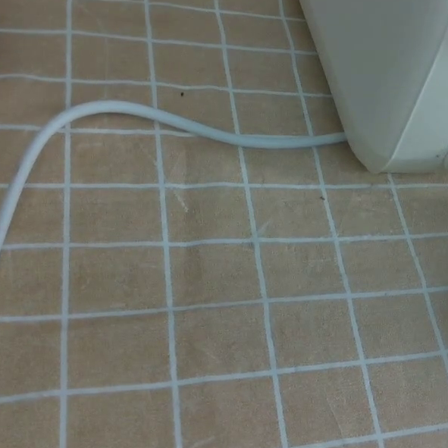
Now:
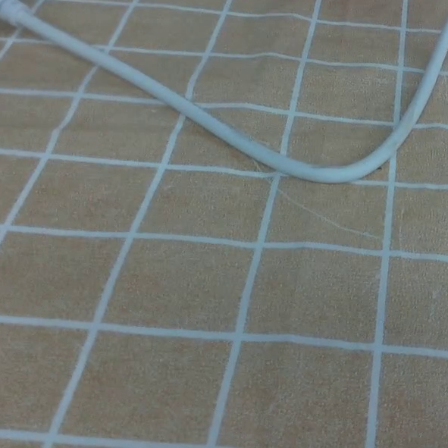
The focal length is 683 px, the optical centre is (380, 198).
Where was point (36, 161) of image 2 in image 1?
out of view
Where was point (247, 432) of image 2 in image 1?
out of view
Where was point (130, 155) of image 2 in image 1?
out of view
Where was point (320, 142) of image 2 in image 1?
out of view
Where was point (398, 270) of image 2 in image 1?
out of view
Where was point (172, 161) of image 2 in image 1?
out of view
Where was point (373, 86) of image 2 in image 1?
out of view
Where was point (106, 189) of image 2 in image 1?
out of view
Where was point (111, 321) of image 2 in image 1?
out of view
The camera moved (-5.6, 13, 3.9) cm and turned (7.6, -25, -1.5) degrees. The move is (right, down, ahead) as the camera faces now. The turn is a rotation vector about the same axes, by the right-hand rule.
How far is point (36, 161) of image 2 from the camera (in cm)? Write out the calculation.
Match in image 1: out of view, so can't triangulate
Estimated depth ≈ 26.6 cm
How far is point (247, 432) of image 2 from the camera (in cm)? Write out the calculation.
Match in image 1: out of view, so can't triangulate
Estimated depth ≈ 20.2 cm
